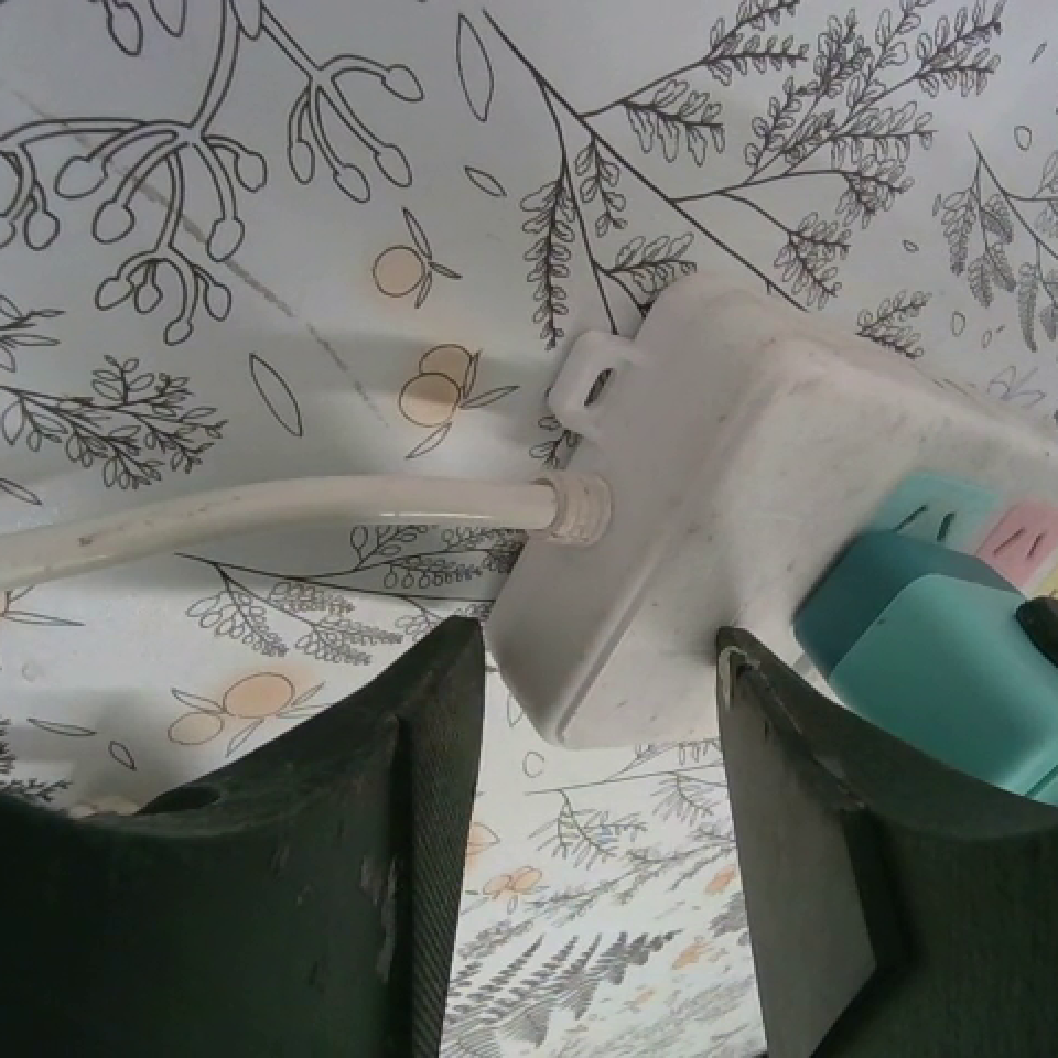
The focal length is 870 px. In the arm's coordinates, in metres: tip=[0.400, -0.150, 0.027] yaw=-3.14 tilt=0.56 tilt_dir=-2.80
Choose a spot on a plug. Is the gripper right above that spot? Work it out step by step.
Plug: at (924, 662)
Spot straight below the gripper: (596, 639)
Offset right in the image ≈ 0.037 m
Offset up in the image ≈ 0.007 m (as if seen from straight overhead; perspective puts the point's pixel below the landing spot)
Image right, in the arm's axes = (cos(yaw), sin(yaw)) = (cos(-3.14), sin(-3.14)) = (-1.000, -0.002)
Image up, in the arm's axes = (-sin(yaw), cos(yaw)) = (0.002, -1.000)
Move = offset right * image right + offset up * image up = 0.037 * (-1.000, -0.002) + 0.007 * (0.002, -1.000) = (-0.037, -0.007) m
Target = tip + move = (0.400, -0.150) + (-0.037, -0.007) = (0.363, -0.157) m
Distance to move = sqrt((-0.037)^2 + (-0.007)^2) = 0.038 m
Lined up (within 0.02 m)? 0.038 >= 0.02, so no
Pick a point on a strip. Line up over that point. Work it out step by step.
Strip: at (776, 430)
Spot straight below the gripper: (596, 639)
Offset right in the image ≈ 0.021 m
Offset up in the image ≈ 0.043 m
Image right, in the arm's axes = (cos(yaw), sin(yaw)) = (cos(-3.14), sin(-3.14)) = (-1.000, -0.002)
Image up, in the arm's axes = (-sin(yaw), cos(yaw)) = (0.002, -1.000)
Move = offset right * image right + offset up * image up = 0.021 * (-1.000, -0.002) + 0.043 * (0.002, -1.000) = (-0.021, -0.043) m
Target = tip + move = (0.400, -0.150) + (-0.021, -0.043) = (0.379, -0.193) m
Distance to move = sqrt((-0.021)^2 + (-0.043)^2) = 0.048 m
Lined up to begin with (within 0.02 m)? 0.048 >= 0.02, so no
